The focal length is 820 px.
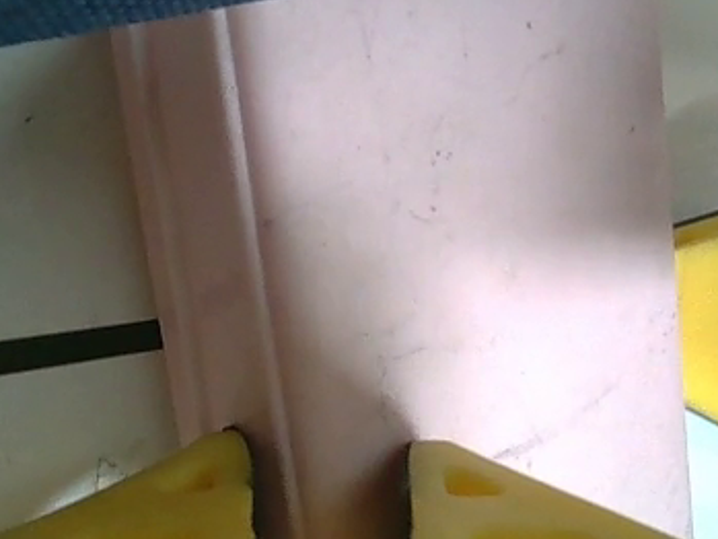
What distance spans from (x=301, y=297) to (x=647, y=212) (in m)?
0.068

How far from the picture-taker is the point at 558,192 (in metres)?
0.110

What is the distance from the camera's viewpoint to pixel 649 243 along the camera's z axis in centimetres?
12.8

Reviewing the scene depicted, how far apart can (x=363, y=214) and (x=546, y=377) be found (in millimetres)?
40

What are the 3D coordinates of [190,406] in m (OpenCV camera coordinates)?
(-0.021, 0.017, 0.103)

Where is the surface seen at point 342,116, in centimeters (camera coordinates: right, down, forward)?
(-0.2, -1.6, 8.3)

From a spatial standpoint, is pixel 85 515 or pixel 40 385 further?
pixel 40 385

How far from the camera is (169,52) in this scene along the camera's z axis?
83 millimetres

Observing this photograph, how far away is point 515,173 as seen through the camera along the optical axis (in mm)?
102

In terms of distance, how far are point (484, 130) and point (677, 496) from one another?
0.079 meters

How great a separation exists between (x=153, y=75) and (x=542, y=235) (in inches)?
2.11

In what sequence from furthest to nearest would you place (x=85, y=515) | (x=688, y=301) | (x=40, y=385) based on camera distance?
(x=688, y=301) > (x=40, y=385) > (x=85, y=515)

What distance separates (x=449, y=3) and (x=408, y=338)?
1.49 inches

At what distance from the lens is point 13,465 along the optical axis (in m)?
0.093

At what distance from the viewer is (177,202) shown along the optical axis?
9.0 cm

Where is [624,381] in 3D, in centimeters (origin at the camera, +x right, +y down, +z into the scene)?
(4.0, 1.6, 12.6)

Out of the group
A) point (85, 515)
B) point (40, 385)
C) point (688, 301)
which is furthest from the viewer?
point (688, 301)

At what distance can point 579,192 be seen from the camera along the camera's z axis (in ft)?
0.371

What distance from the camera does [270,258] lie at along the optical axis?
0.080 metres

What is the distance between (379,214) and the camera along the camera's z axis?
0.087 metres

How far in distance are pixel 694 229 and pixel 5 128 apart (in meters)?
0.143

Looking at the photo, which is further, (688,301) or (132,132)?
(688,301)
